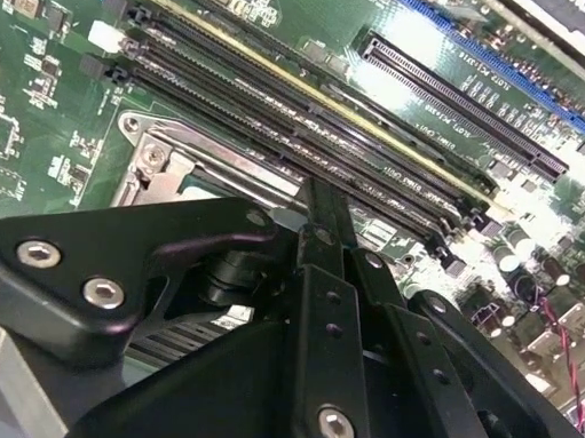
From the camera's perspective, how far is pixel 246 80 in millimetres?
161

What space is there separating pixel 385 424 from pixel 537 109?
5.54 inches

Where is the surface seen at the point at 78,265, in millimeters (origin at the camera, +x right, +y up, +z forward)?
(-36, -8, 75)

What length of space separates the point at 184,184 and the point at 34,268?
107mm

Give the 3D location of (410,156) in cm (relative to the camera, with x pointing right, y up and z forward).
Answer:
(4.5, 2.4, 17.6)

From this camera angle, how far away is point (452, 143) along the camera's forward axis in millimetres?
175

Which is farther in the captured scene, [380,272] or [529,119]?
[529,119]

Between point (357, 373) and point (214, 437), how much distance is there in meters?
0.027

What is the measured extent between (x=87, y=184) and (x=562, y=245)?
20.3 centimetres

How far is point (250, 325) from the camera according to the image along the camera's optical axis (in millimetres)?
88

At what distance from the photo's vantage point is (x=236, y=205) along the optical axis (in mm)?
117

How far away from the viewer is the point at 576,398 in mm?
189

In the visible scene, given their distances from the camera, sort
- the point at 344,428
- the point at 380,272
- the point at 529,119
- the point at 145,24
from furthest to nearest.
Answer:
the point at 529,119, the point at 145,24, the point at 380,272, the point at 344,428

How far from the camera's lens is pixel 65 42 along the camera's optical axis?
0.513ft

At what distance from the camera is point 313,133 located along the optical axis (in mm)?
169

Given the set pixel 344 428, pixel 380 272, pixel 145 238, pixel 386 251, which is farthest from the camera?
pixel 386 251

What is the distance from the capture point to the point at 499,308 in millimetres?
206

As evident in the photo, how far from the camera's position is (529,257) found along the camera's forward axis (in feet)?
0.660

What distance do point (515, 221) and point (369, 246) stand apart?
63mm

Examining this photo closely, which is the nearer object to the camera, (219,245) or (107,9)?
(219,245)

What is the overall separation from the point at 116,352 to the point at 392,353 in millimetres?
54

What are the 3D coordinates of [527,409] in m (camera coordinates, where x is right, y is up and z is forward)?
(0.049, -0.040, 0.093)
